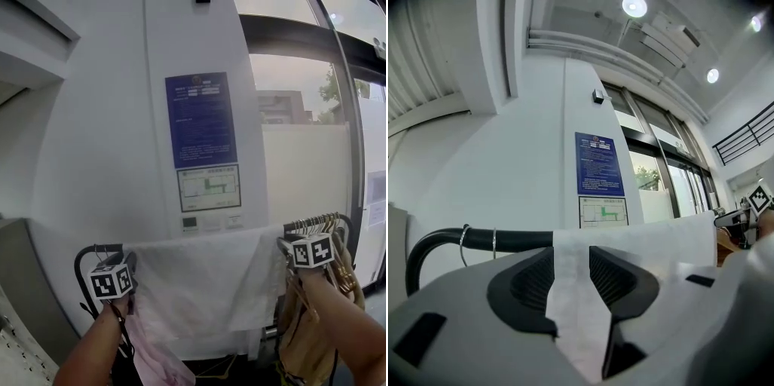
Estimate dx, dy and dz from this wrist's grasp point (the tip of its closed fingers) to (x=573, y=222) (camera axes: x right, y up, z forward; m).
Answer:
(-0.038, -0.093, 0.434)

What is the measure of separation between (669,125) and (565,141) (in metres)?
3.339

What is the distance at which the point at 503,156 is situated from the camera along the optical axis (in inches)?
21.83

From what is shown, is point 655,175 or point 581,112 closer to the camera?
point 581,112

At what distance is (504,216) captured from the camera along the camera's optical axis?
0.470m

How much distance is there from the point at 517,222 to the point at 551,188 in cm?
24.3

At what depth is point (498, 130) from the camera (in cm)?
59.5

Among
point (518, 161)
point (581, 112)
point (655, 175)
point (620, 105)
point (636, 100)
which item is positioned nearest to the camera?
point (518, 161)

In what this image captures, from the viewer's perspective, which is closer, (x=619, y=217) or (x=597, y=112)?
(x=619, y=217)

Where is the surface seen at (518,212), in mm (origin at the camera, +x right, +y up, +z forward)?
(-301, -93, 495)

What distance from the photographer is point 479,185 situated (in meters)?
0.472

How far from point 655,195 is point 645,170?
36.7 cm

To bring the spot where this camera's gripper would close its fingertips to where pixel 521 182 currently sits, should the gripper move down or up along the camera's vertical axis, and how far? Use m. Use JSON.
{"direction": "up", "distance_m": 0.110}

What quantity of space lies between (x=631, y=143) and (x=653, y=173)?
0.495 metres

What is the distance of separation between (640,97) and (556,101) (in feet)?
9.395

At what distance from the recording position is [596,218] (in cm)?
58.4

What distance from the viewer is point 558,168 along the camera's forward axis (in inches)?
24.39

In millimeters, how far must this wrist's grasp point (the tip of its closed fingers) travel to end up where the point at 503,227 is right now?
512

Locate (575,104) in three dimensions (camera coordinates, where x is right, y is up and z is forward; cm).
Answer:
(-3.9, 77.8, 84.9)

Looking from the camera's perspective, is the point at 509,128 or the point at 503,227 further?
the point at 509,128

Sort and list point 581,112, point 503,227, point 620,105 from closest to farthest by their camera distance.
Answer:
point 503,227 → point 581,112 → point 620,105

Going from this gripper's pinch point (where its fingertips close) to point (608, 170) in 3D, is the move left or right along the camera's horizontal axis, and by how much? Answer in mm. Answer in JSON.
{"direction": "right", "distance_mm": 168}

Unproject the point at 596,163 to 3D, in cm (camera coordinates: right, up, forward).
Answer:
(9.6, 17.9, 69.0)

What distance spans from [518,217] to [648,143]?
5.560ft

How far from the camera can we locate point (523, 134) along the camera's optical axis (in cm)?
63.2

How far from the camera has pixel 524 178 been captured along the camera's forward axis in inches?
21.73

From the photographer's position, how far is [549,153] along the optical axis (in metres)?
0.636
